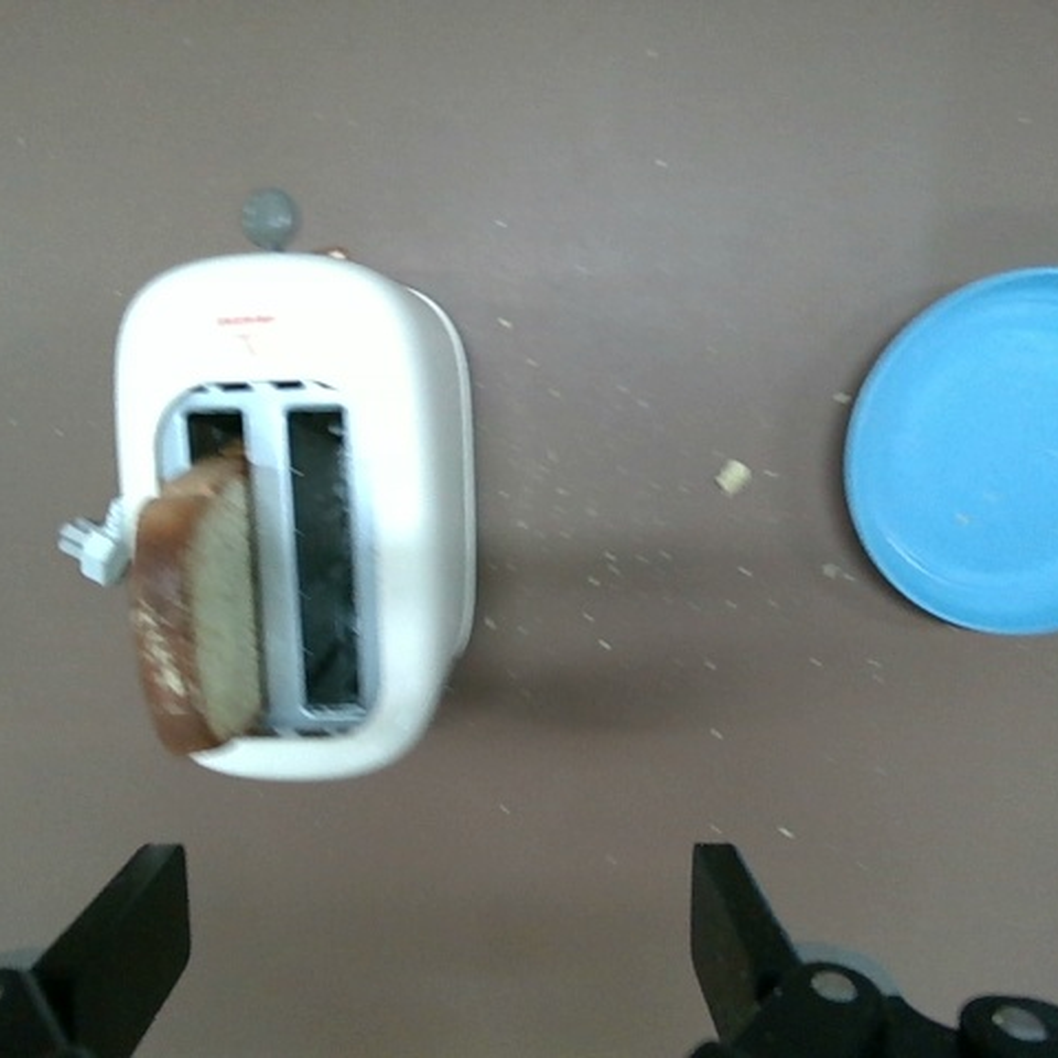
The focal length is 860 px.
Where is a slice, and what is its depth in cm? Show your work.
Location: (192, 556)
Edges: (185, 473), (202, 748)
Apparent size = √((202 − 185)² + (748 − 473)²) = 276 px
Physical size ≈ 10.0 cm
Distance = focal length × physical size ÷ apparent size = 860 × 10.0 ÷ 276 = 31.2 cm
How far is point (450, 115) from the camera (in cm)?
46.8
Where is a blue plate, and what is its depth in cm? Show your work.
Location: (1021, 439)
Edges: (1019, 272), (1019, 633)
Apparent size = 633 − 272 = 361 px
Physical size ≈ 20.0 cm
Distance = focal length × physical size ÷ apparent size = 860 × 20.0 ÷ 361 = 47.6 cm
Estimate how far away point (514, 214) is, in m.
0.476
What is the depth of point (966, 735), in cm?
51.5
